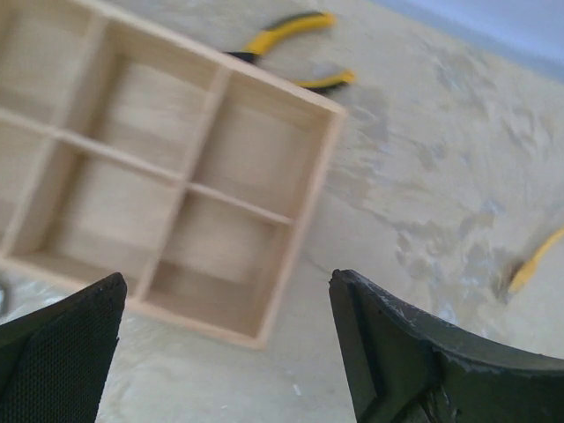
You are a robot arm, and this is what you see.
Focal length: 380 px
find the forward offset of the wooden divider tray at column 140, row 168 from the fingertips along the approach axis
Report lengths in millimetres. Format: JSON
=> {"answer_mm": 121}
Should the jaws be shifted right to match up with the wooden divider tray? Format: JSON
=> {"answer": false}
